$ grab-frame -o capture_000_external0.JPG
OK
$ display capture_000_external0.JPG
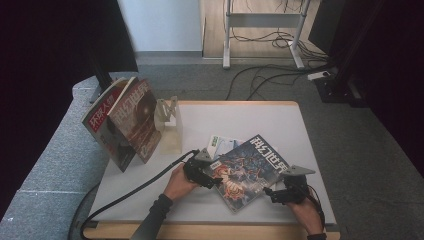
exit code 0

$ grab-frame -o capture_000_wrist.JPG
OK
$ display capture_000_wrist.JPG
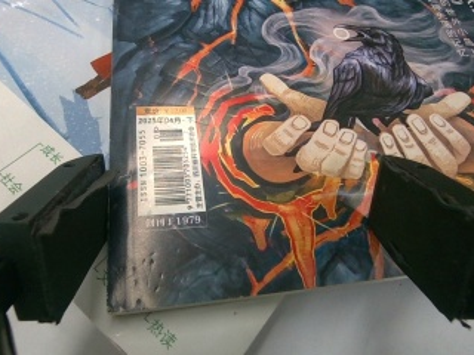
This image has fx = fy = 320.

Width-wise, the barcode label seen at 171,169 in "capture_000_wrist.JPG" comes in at 1.8 cm.
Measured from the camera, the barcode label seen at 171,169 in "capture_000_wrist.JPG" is 9.4 cm away.
